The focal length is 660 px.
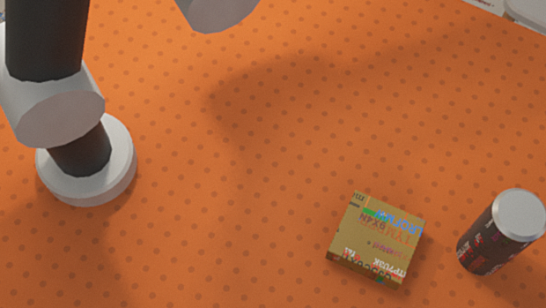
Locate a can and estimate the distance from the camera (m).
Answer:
(502, 231), 0.605 m

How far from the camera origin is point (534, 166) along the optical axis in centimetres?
77.6

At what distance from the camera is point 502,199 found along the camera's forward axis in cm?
61.5

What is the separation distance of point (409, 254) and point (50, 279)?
385 mm

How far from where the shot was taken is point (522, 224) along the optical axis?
0.604m

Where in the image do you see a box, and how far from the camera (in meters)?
(376, 240), 0.704 meters

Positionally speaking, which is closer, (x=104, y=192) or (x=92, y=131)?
(x=92, y=131)

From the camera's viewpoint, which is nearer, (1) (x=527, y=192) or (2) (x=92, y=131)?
(1) (x=527, y=192)

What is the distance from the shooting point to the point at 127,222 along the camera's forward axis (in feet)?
2.428

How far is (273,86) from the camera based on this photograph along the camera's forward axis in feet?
2.678

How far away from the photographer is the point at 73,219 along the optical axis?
741 mm

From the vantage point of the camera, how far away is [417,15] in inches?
34.01

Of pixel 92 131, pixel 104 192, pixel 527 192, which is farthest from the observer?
pixel 104 192

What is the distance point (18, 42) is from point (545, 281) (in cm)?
58.2

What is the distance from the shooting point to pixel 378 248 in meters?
0.700

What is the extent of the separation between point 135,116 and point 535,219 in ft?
1.516

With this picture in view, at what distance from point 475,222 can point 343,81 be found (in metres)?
0.252

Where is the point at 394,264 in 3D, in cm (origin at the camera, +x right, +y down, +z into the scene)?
(12.9, 11.6, 69.3)

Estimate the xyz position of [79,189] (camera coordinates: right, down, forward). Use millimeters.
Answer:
(-209, 38, 718)
